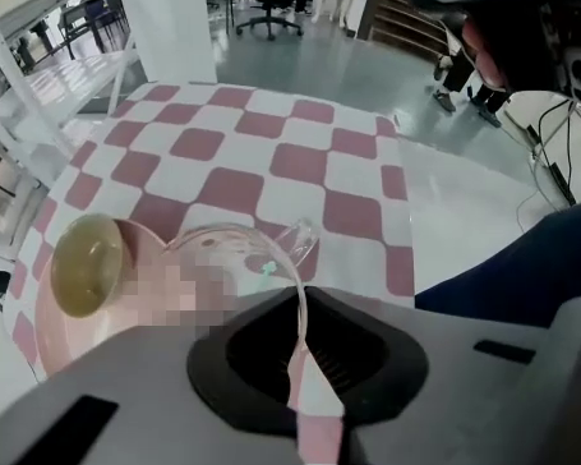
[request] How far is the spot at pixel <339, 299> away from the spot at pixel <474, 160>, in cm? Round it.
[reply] 172
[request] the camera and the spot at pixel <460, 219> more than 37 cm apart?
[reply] Yes.
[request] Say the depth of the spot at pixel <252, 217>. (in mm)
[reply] 247
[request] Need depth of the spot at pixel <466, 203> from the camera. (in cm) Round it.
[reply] 88
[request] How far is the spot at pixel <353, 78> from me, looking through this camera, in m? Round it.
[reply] 1.17
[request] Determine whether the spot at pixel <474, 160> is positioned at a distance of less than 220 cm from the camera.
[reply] Yes.
